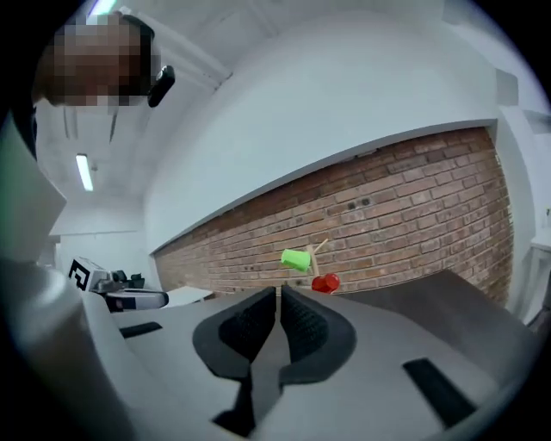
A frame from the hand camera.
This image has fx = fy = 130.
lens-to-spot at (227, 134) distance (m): 0.831
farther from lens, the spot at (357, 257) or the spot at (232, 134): spot at (232, 134)
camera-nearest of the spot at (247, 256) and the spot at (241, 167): spot at (241, 167)
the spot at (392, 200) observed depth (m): 0.506
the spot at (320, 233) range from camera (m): 0.683
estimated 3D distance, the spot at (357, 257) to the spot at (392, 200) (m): 0.332
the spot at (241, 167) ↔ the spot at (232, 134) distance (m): 0.307
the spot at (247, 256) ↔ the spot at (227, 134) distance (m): 0.926
